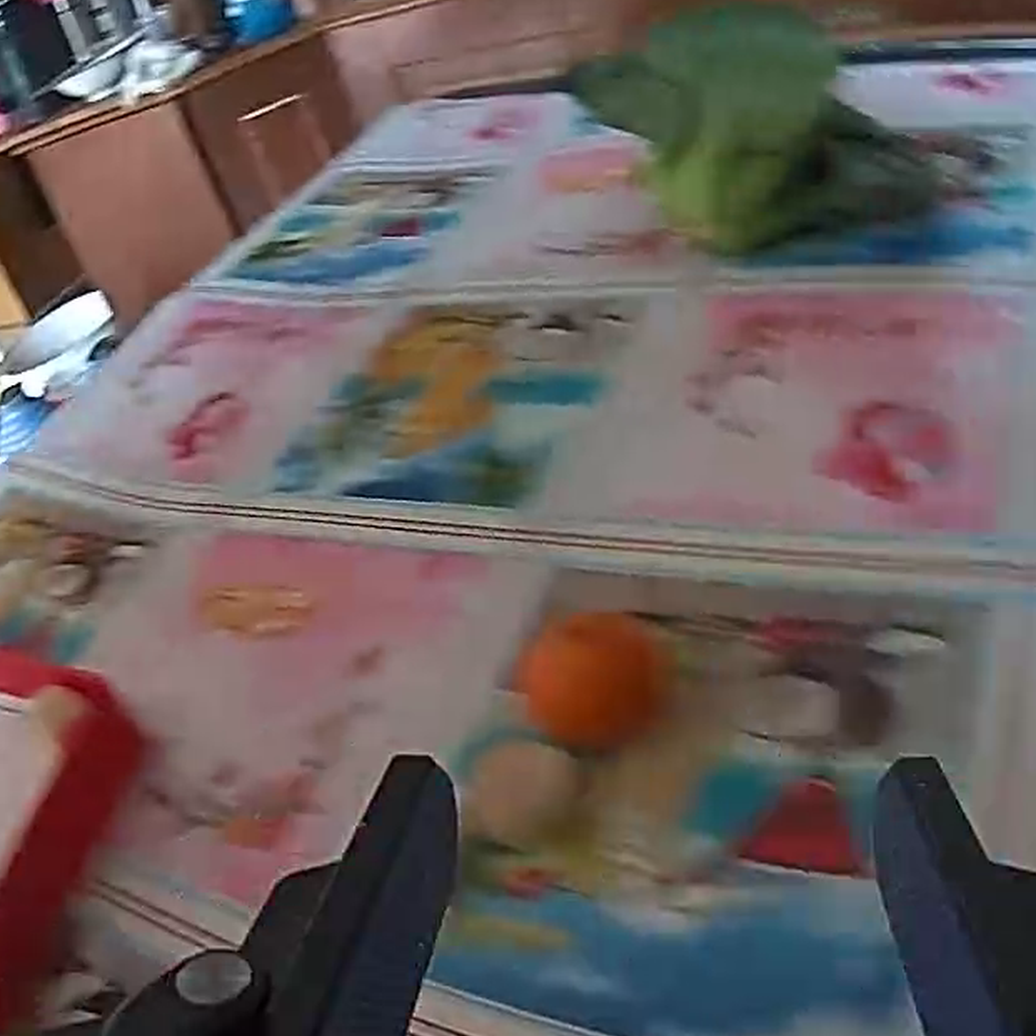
[request] How wide must the gripper open to fit around the orange seen at [596, 668]?
A: 3.6 cm
B: 18.5 cm
C: 6.2 cm
D: 10.7 cm
[reply] A: 3.6 cm
[request] From where this photo was taken, how far away is the orange seen at [596, 668]?
A: 38.6 cm
B: 23.1 cm
[reply] B: 23.1 cm
